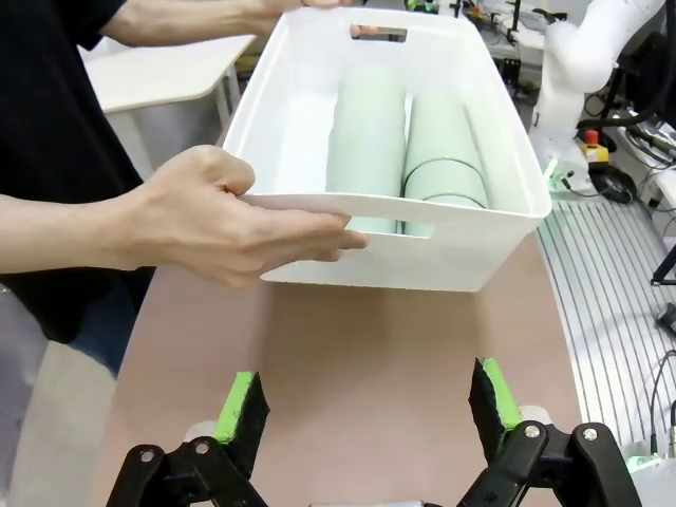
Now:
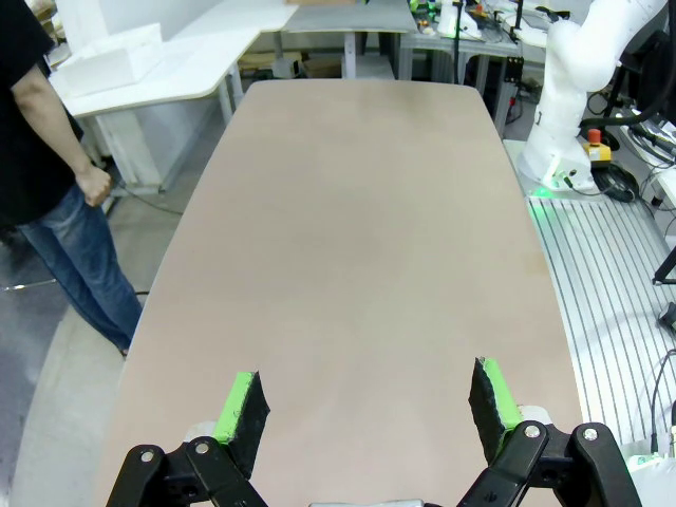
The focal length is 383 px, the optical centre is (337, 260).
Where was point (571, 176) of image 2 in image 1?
[569, 178]
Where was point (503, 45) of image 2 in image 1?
[500, 47]
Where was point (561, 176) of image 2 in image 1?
[558, 178]
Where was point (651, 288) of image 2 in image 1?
[649, 289]
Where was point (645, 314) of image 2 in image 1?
[644, 315]
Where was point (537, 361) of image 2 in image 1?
[536, 362]
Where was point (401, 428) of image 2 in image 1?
[401, 429]
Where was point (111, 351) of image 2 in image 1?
hidden
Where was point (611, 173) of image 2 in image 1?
[608, 174]
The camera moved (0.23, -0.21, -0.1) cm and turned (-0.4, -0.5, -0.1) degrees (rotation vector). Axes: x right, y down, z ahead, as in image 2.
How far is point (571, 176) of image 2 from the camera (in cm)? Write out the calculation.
Match in image 1: (569, 178)
Lens distortion: too large to triangulate
Depth by eye ≈ 83.4 cm
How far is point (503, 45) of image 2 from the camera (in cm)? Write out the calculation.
Match in image 1: (500, 47)
Lens distortion: too large to triangulate
Depth by eye ≈ 166.8 cm
